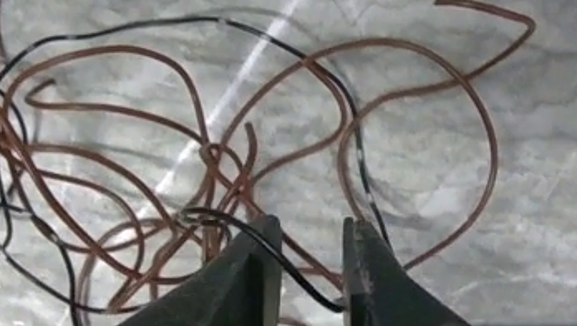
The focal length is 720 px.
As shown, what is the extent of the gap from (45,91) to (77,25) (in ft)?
0.076

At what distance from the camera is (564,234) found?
207mm

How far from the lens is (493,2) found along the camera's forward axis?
0.190 m

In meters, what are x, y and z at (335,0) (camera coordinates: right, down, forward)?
(0.013, -0.045, 0.197)

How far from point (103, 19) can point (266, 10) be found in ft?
0.157

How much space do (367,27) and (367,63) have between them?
0.034 feet

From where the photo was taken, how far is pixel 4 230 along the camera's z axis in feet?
0.784

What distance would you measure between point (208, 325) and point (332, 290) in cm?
13.7

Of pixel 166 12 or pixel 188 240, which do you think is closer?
pixel 166 12

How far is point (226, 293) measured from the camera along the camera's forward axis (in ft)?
0.342

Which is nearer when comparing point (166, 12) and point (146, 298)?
point (166, 12)

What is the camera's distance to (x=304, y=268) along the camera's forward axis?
0.736 feet

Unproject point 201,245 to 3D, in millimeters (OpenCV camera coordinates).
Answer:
(-27, 26, 229)

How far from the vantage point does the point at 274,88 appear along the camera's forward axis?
20.8 cm

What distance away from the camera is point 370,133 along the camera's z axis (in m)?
0.207

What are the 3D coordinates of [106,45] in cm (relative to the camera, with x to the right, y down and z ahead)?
(-5.3, -3.4, 21.3)

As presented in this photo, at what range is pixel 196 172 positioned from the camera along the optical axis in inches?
8.69

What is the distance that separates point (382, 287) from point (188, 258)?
13.9 centimetres

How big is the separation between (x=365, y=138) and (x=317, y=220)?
0.099 ft

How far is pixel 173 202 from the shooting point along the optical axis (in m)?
0.225
